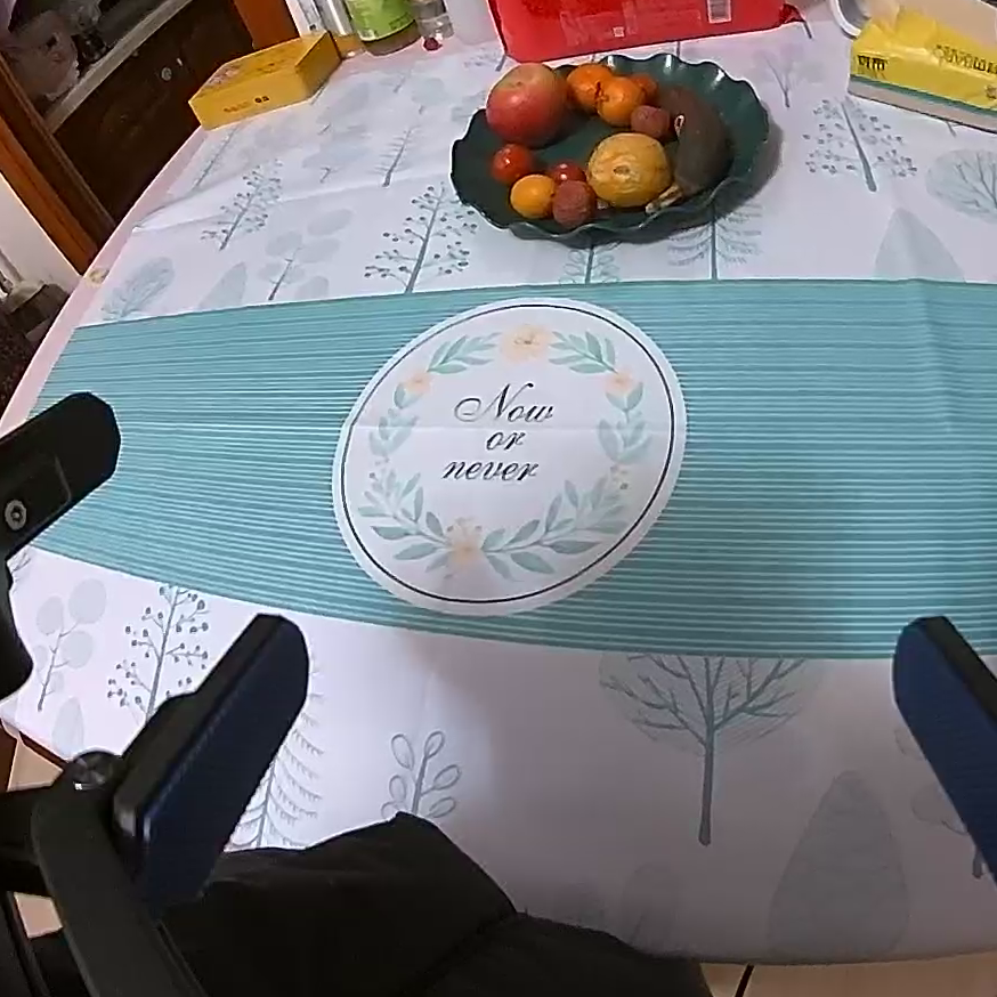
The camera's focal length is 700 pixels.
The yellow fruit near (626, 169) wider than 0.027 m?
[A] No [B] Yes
B
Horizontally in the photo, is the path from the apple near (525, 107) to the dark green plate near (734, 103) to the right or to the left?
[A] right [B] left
A
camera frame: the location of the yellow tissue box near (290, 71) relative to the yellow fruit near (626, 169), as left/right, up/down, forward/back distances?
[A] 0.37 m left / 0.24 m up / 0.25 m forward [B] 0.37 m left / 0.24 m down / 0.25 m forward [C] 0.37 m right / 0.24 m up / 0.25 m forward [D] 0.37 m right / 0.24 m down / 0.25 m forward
A
